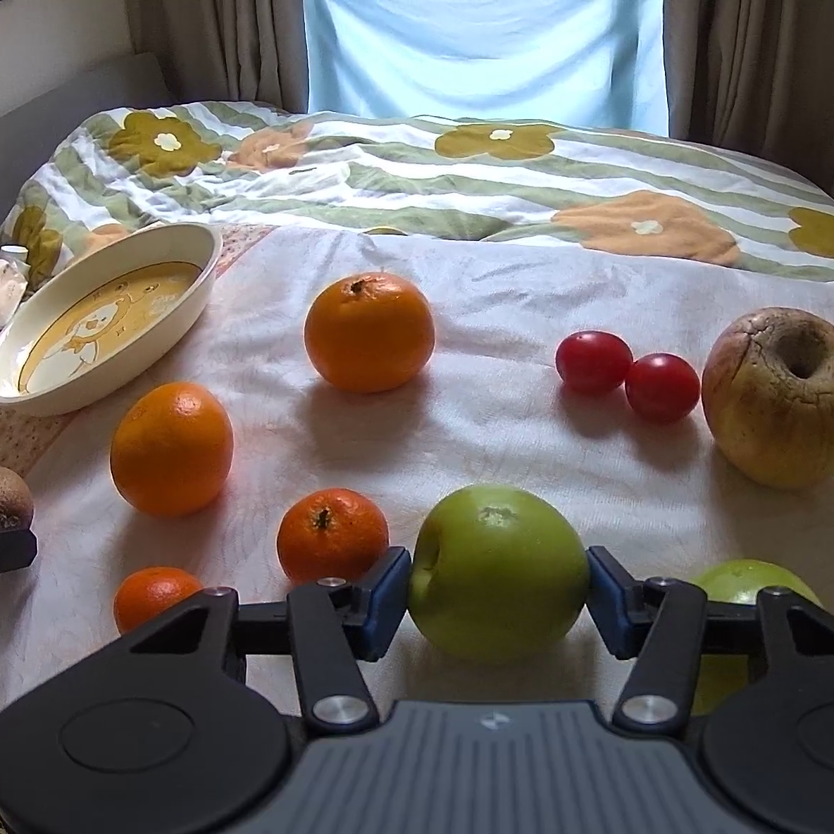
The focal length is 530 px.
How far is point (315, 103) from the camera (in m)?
1.419
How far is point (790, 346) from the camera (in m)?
0.171
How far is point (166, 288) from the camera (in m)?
0.312
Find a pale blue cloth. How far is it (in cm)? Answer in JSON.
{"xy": [566, 62], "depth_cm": 120.4}
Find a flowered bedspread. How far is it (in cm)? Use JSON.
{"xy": [625, 192], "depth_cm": 81.6}
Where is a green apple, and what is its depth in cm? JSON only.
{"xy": [500, 567], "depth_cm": 11.4}
